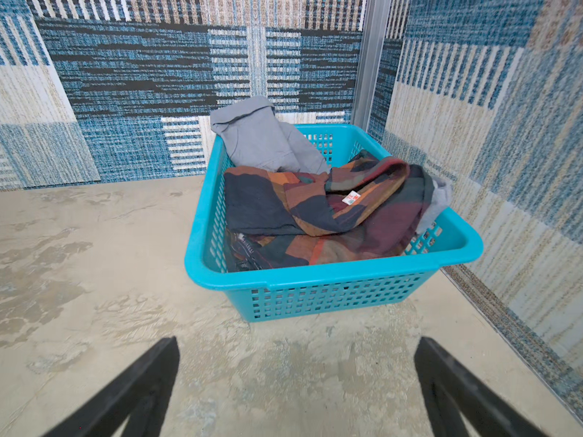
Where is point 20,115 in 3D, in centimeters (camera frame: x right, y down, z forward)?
(-47.1, -16.9, 43.7)

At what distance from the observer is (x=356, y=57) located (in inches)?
20.16

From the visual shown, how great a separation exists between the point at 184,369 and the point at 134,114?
44.8cm

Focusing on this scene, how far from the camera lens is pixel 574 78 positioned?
212 millimetres

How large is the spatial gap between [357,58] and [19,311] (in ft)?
2.12

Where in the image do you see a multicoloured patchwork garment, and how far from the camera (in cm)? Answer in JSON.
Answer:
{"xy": [310, 211], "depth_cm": 27.8}

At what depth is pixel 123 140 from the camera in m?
0.49

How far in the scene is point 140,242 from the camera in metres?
0.36

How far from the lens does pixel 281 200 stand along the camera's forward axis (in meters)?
0.33

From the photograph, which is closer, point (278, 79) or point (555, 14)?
point (555, 14)

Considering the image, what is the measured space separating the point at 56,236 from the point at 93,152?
0.20 metres

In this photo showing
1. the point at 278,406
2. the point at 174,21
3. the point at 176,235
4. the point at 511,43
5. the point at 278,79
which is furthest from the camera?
the point at 278,79

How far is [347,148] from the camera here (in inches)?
18.74

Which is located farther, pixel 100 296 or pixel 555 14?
pixel 100 296

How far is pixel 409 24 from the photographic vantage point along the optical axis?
0.40m

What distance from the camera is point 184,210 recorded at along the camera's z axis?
42.8 centimetres

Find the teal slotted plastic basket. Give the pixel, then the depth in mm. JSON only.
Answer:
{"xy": [329, 278], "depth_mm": 184}

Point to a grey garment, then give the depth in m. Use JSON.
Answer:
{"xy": [265, 139], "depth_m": 0.423}

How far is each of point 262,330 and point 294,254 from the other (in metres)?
0.09

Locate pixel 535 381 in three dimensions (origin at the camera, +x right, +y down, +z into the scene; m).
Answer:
(0.233, 0.146, 0.229)
